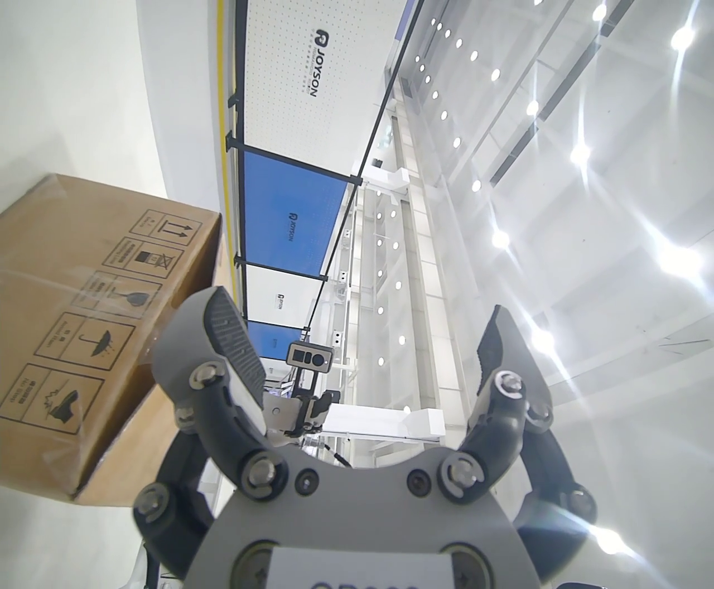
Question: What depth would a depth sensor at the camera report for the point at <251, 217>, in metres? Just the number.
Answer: 2.83

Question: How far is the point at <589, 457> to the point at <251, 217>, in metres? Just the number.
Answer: 6.44

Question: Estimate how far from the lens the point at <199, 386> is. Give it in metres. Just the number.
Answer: 0.07

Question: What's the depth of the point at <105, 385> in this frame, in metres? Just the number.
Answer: 0.15

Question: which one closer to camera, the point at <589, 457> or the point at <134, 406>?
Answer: point at <134, 406>

